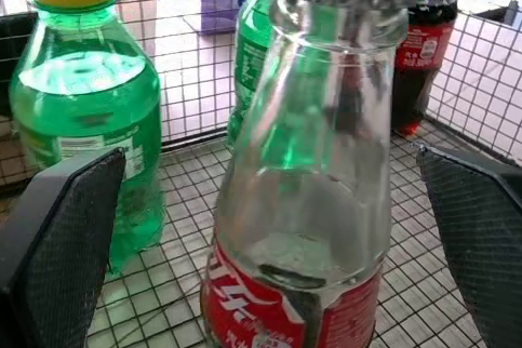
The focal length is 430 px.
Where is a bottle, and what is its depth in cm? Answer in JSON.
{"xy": [84, 91], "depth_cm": 17.1}
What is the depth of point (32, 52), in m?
0.172
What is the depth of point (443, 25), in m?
0.300
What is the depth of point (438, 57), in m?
0.314
